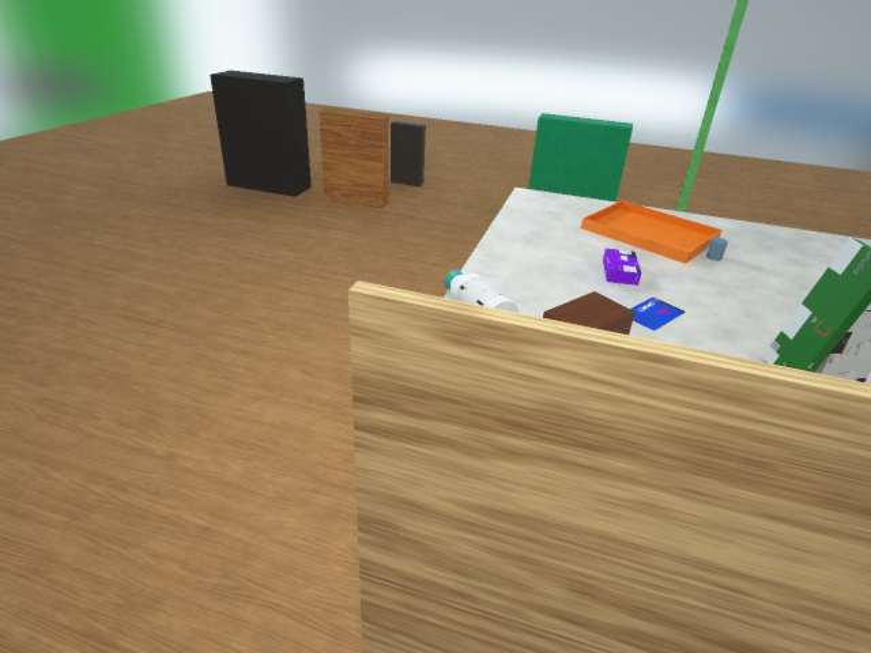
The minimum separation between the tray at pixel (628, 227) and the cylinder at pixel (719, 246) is 1cm.
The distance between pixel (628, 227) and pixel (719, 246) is 17cm.
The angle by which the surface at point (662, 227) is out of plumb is 88 degrees.
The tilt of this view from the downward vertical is 58 degrees.
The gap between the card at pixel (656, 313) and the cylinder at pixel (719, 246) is 21cm.
